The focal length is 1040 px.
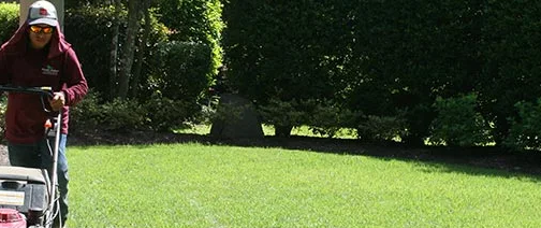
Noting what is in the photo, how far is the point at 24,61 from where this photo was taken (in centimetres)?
696

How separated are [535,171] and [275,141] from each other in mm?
4068

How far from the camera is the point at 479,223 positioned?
9.04 meters

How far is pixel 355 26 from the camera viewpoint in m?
15.9

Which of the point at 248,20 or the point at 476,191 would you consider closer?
the point at 476,191

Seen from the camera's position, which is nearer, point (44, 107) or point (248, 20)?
point (44, 107)

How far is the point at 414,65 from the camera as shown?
15.2m

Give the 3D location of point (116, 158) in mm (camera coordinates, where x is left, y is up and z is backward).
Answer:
(1857, -537, -12583)

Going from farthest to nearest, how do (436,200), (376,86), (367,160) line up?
(376,86) → (367,160) → (436,200)

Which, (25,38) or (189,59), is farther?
(189,59)

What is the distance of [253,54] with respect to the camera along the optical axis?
54.4 ft

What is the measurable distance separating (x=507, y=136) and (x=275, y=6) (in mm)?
4086

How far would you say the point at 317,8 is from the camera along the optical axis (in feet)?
52.3

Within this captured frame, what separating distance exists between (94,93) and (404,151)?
4.90 m

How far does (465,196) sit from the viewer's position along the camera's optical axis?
415 inches

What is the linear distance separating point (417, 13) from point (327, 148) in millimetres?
2347

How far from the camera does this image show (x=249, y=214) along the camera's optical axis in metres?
9.05

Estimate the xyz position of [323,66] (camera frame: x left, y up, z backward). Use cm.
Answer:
(-83, 74, -1622)

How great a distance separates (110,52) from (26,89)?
1083 centimetres

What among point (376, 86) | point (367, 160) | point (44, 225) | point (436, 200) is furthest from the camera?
point (376, 86)

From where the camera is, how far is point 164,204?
9.43m

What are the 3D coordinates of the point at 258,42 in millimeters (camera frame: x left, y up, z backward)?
(193, 1119, -16372)

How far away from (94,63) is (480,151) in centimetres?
656
